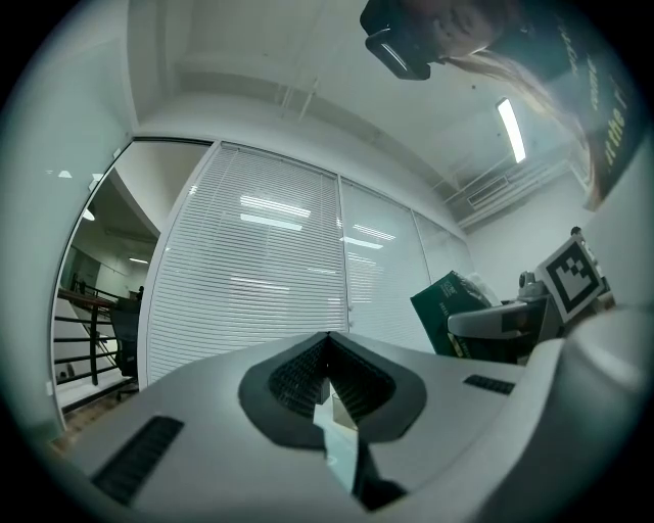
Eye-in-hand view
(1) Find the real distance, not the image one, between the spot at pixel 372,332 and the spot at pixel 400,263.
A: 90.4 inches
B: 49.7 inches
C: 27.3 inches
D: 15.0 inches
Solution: C: 27.3 inches
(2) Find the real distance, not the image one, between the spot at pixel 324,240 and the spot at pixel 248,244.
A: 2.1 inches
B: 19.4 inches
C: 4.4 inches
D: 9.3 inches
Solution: B: 19.4 inches
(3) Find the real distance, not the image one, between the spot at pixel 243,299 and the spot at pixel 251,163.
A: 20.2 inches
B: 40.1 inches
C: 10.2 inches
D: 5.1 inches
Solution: B: 40.1 inches
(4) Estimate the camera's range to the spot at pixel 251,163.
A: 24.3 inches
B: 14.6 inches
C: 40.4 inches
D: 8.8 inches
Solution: C: 40.4 inches
